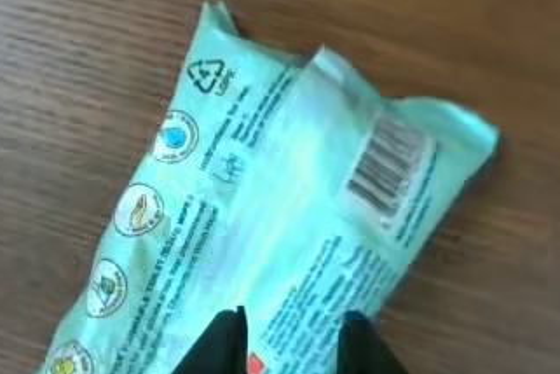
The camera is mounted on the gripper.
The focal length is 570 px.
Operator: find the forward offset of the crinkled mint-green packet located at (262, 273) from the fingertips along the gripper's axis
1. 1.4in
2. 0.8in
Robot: 1. 1.4in
